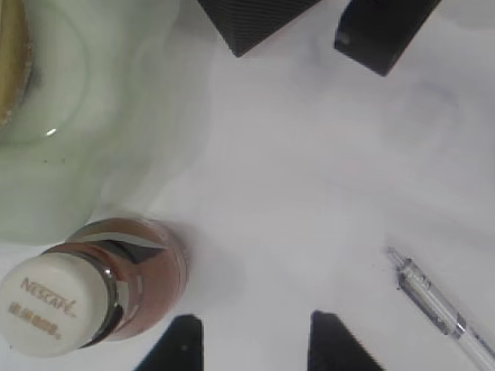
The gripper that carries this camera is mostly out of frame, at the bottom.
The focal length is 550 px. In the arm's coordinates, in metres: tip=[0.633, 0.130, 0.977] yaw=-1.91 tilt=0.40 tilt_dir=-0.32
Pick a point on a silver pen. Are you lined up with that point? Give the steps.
Silver pen: at (414, 284)
Spot straight below the gripper: (251, 273)
Error right in the image ≈ 0.096 m
Error up in the image ≈ -0.004 m
Image right, in the arm's axes = (cos(yaw), sin(yaw)) = (cos(-1.91), sin(-1.91)) = (-0.333, -0.943)
Image up, in the arm's axes = (-sin(yaw), cos(yaw)) = (0.943, -0.333)
Move = error right * image right + error up * image up = 0.096 * (-0.333, -0.943) + (-0.004) * (0.943, -0.333) = (-0.036, -0.089) m
Goal = tip + move = (0.633, 0.130) + (-0.036, -0.089) = (0.597, 0.041) m
Distance to move = sqrt((-0.036)^2 + (-0.089)^2) = 0.096 m
Lined up (within 0.02 m)? 0.096 >= 0.02, so no
